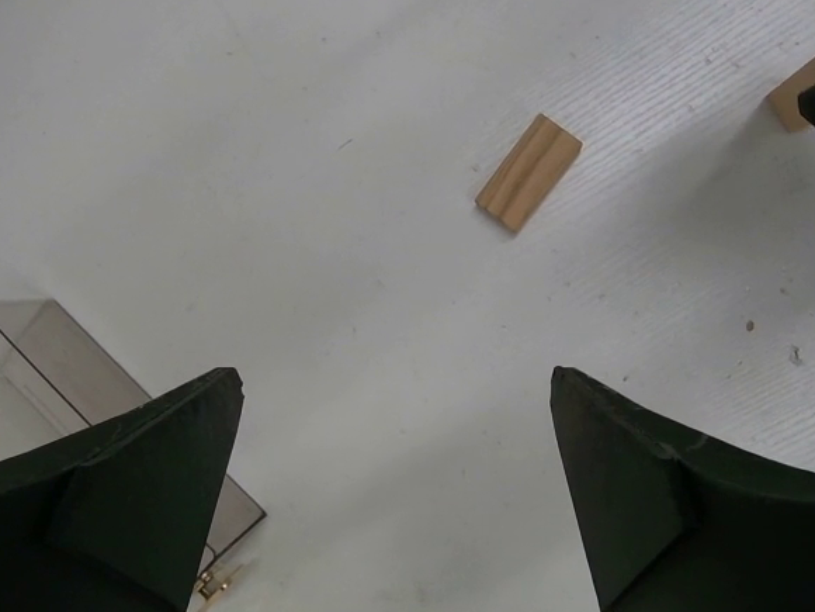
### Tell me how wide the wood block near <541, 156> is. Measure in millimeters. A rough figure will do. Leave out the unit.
30

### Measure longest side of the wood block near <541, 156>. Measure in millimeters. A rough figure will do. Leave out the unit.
58

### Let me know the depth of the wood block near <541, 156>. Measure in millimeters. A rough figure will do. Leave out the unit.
300

